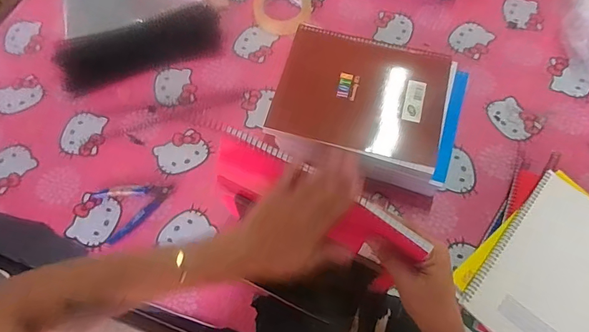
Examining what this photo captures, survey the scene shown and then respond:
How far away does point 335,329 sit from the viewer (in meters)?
0.557

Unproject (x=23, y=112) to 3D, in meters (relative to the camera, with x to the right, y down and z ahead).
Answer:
(-0.474, -0.094, 0.714)

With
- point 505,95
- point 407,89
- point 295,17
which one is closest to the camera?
point 407,89

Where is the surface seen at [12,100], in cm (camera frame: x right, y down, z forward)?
(-49.7, -11.5, 72.0)

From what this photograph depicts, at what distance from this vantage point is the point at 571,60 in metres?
0.728

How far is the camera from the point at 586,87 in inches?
28.06

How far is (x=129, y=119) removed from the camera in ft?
2.296

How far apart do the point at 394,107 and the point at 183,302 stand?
42.0 centimetres

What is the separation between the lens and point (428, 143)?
0.598m

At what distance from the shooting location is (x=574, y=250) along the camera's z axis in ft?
1.858

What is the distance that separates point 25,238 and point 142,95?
291mm

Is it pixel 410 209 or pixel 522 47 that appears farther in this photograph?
pixel 522 47

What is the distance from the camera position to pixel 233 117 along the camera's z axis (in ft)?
2.291

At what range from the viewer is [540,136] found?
2.206ft

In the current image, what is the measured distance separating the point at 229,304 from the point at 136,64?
456 millimetres

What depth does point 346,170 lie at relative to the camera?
1.302 feet

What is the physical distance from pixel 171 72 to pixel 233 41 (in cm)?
12.7

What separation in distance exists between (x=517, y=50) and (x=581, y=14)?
0.351ft

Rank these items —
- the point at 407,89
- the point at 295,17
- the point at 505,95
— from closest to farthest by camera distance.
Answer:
1. the point at 407,89
2. the point at 505,95
3. the point at 295,17

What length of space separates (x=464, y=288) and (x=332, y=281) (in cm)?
17.4

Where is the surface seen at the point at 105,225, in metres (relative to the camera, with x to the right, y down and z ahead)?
(-0.290, 0.091, 0.624)

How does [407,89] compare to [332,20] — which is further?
[332,20]
